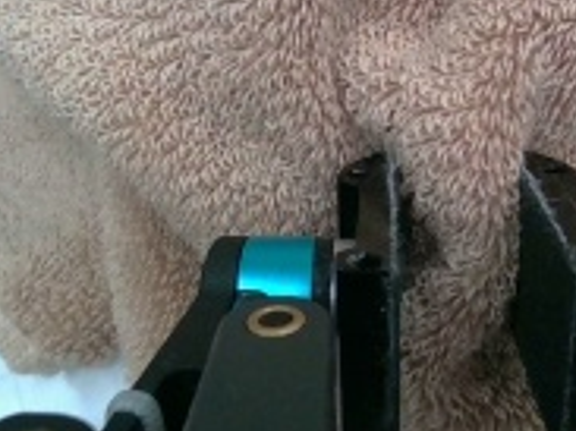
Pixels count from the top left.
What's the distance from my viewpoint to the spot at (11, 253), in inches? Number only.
6.3

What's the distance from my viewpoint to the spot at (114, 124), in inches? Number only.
4.0

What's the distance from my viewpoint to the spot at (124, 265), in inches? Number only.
4.6

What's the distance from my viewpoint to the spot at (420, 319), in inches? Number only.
3.7

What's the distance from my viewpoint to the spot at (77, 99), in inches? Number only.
4.0

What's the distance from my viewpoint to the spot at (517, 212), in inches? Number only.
3.6

